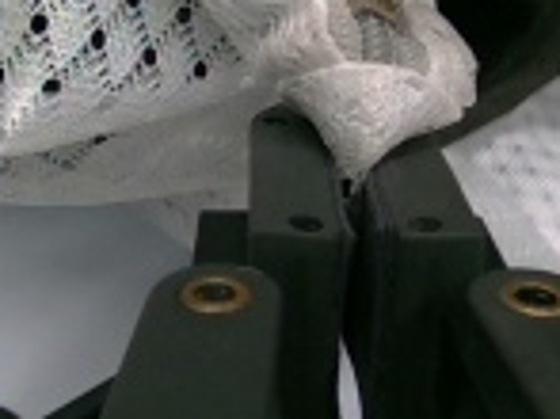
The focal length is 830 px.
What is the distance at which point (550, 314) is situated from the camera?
0.240 ft

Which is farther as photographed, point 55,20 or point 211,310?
point 55,20

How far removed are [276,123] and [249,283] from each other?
1.42 inches

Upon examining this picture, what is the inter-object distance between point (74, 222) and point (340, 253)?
130mm

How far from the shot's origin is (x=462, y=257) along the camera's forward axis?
82 mm

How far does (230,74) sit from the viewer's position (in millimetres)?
111

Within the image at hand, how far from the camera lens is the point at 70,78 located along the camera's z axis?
0.399ft

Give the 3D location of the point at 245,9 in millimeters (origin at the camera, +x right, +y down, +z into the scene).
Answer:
(-4, -23, 95)

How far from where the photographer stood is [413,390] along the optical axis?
0.284 feet

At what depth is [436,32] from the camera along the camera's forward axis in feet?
0.354

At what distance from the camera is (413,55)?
0.104 m

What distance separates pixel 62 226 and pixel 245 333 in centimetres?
14.1

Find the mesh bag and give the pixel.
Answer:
[47, 1]

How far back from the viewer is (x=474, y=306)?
74 mm

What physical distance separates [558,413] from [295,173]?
0.044 meters

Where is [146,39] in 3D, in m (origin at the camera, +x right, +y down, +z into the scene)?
(-0.018, -0.023, 0.109)
